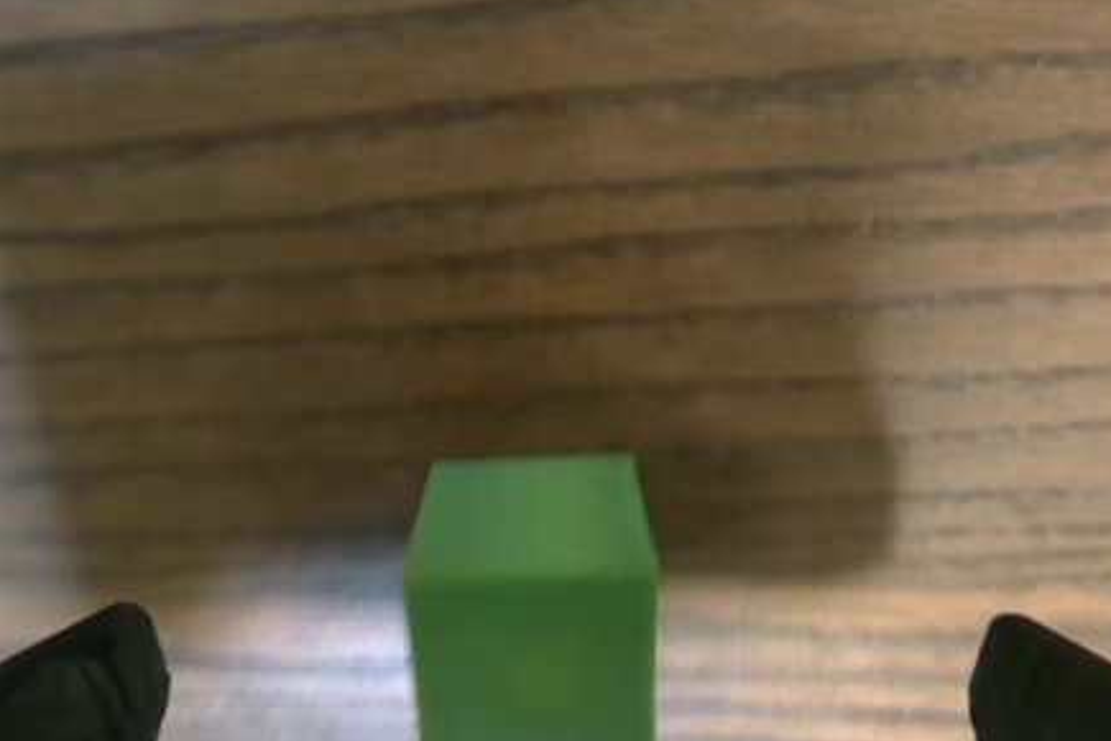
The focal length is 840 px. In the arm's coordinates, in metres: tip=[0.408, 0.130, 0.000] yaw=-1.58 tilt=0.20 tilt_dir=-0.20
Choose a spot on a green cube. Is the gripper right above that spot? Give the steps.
Green cube: at (532, 609)
Where the gripper would land: (565, 656)
Error right in the image ≈ -0.004 m
Error up in the image ≈ 0.012 m
Image right, in the arm's axes = (cos(yaw), sin(yaw)) = (cos(-1.58), sin(-1.58)) = (-0.009, -1.000)
Image up, in the arm's axes = (-sin(yaw), cos(yaw)) = (1.000, -0.009)
Move = error right × image right + error up × image up = -0.004 × (-0.009, -1.000) + 0.012 × (1.000, -0.009) = (0.012, 0.004) m
Goal = tip + move = (0.408, 0.130) + (0.012, 0.004) = (0.420, 0.134) m
Length of the move = √(0.012² + 0.004²) = 0.013 m
Lined up (within 0.02 m)? 0.013 < 0.02, so yes
